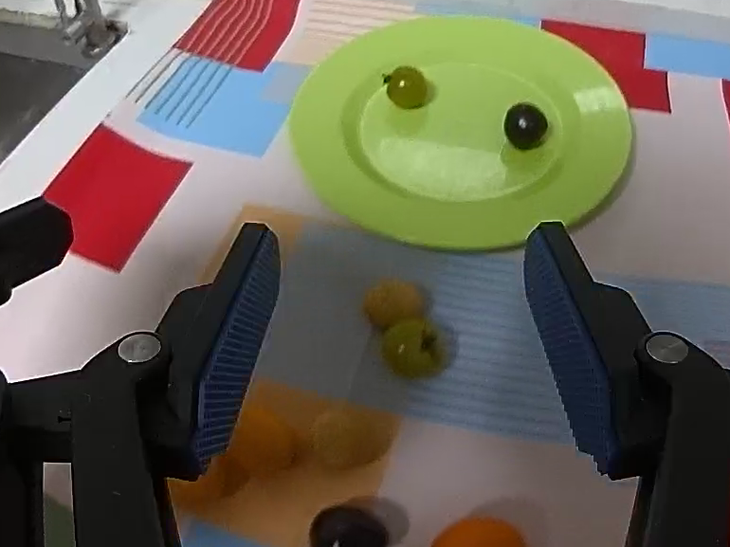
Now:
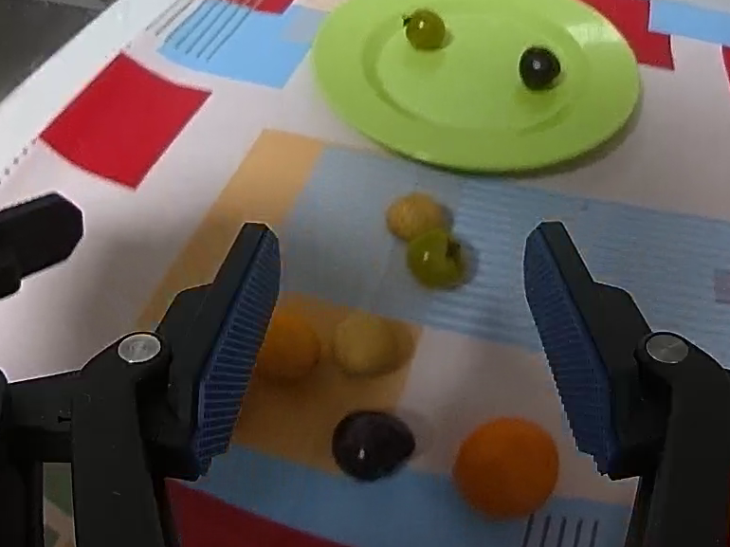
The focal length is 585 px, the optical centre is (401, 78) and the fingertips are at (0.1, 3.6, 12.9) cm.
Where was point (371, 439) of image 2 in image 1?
[349, 529]
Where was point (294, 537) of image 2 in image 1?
out of view
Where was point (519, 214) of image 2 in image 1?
[503, 291]
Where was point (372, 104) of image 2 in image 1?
[351, 176]
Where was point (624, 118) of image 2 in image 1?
[616, 178]
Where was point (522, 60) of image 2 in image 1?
[508, 118]
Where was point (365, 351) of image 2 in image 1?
[342, 444]
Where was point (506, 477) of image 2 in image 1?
out of view
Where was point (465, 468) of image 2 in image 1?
out of view
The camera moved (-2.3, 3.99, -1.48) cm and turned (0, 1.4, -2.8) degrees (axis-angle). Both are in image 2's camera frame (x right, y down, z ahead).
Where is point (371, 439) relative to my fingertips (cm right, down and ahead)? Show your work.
Same point in image 1: (349, 529)
Lens distortion: too large to triangulate
Depth by eye: about 18.1 cm
Right of the camera: about -1.1 cm
Down from the camera: about 13.0 cm
Offset = (right, down, depth) - fingertips = (-1.1, 13.0, 18.1) - (0.1, 3.6, 12.9) = (-1.2, 9.4, 5.2) cm
Between the fingers? no
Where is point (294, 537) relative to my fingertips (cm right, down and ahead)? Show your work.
Same point in image 1: out of view, so can't triangulate
Depth by eye: about 16.7 cm
Right of the camera: about -4.0 cm
Down from the camera: about 17.2 cm
Offset = (right, down, depth) - fingertips = (-4.0, 17.2, 16.7) - (0.1, 3.6, 12.9) = (-4.1, 13.6, 3.8) cm
Between the fingers? no
